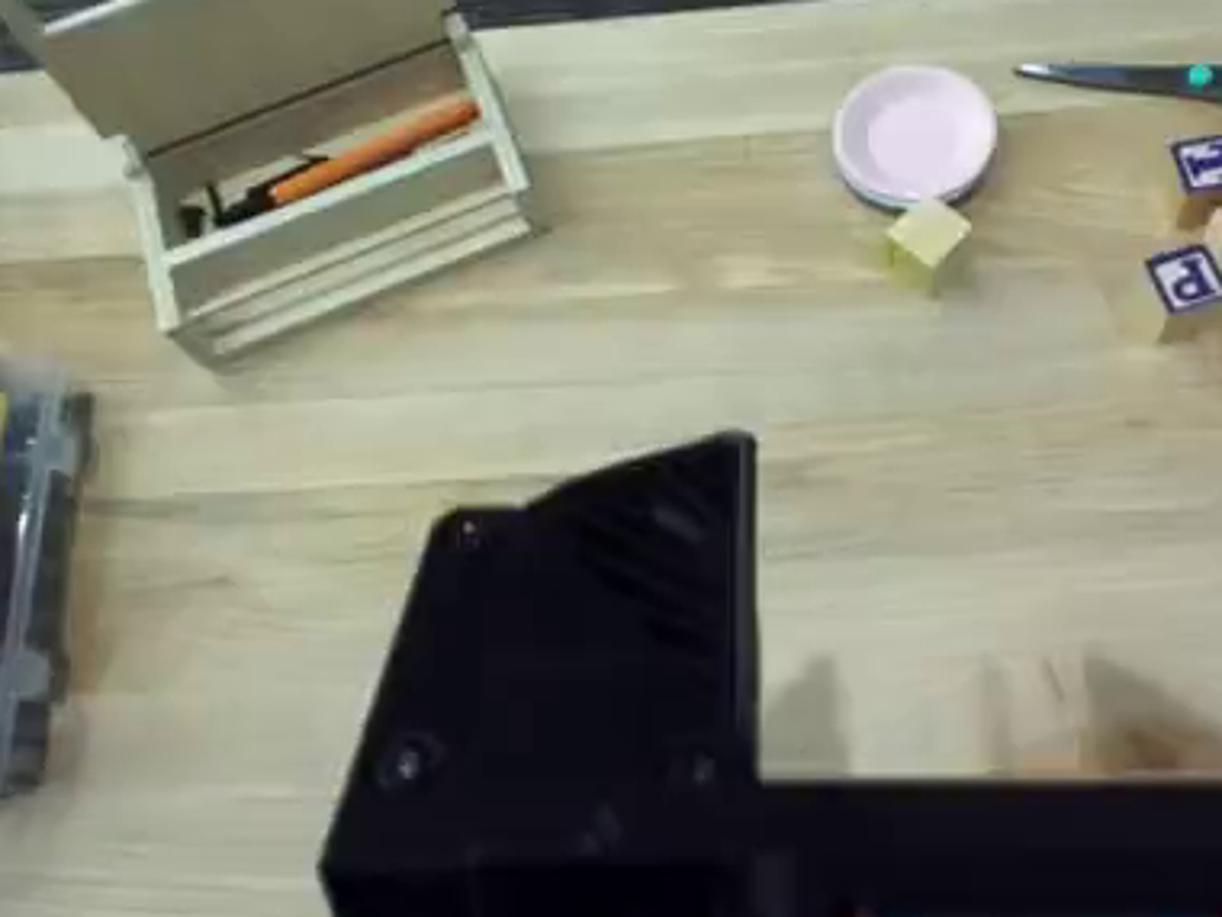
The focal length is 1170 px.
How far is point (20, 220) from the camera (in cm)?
65.2
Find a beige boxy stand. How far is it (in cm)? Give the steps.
Location: (284, 49)
Edges: (129, 151), (457, 17)
Size in the image = √((457 − 129)² + (151 − 17)²) = 354 px
Physical size ≈ 18.0 cm
Depth = focal length × physical size / size in the image = 1170 × 18.0 / 354 = 59.5 cm
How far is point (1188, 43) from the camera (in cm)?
61.3
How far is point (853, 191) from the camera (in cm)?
59.6
